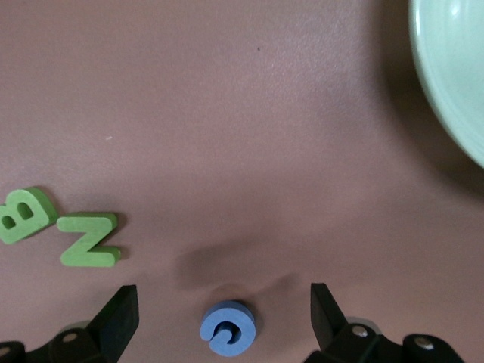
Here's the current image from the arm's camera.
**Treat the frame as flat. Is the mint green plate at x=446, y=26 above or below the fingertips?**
Above.

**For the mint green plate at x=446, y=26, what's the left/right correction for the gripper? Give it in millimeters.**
Right: 112 millimeters.

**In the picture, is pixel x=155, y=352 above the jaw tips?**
No.

